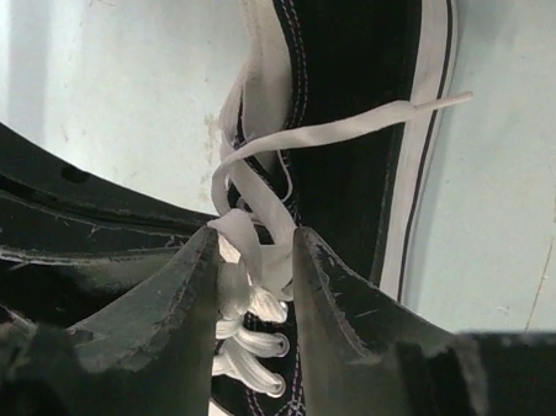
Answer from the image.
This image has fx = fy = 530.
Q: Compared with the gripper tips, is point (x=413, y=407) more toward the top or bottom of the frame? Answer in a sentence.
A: Point (x=413, y=407) is nearer the bottom of the frame than the gripper tips.
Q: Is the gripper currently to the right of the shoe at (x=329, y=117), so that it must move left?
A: no
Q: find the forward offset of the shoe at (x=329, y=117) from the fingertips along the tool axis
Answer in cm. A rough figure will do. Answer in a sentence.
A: The forward distance from the fingertips along the gripper's pointing direction to the shoe at (x=329, y=117) is 5 cm.
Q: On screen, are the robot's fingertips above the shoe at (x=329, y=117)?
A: No.
